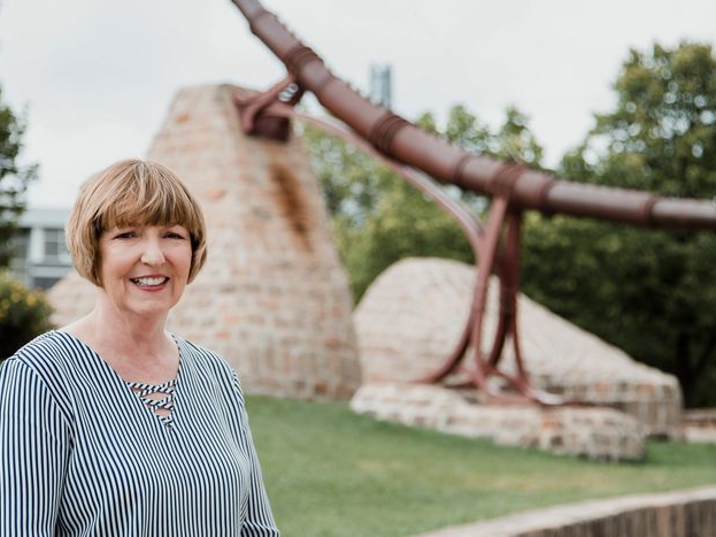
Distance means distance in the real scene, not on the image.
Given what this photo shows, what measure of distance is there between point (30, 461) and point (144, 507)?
0.22 metres

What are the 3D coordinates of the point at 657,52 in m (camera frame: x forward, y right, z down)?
(25.86, 6.96, -5.02)

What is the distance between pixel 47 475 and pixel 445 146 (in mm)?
10613

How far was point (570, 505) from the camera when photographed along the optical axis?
678 centimetres

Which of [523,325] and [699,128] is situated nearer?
[523,325]

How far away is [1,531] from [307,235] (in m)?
11.7

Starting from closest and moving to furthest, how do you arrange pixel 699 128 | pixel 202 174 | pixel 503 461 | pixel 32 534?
1. pixel 32 534
2. pixel 503 461
3. pixel 202 174
4. pixel 699 128

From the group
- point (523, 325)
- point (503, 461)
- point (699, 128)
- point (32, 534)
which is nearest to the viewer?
point (32, 534)

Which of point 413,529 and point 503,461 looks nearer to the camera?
point 413,529

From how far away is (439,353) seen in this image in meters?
15.7

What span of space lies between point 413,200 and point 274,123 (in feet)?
52.1

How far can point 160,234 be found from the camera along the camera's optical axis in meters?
2.12

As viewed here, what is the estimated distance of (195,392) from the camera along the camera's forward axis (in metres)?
2.28

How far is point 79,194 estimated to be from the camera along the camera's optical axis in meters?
2.09

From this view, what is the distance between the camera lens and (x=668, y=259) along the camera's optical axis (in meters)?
25.4

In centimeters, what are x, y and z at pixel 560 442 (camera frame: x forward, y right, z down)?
(1085, 197, 169)

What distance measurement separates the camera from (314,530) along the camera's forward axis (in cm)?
576

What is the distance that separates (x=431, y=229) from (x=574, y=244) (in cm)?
345

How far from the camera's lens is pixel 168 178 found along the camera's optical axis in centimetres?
210

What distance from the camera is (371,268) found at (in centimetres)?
2836

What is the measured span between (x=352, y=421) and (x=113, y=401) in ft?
29.2

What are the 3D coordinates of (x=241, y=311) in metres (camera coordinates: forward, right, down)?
(12.51, -1.30, 0.48)

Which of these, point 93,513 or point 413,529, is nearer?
point 93,513
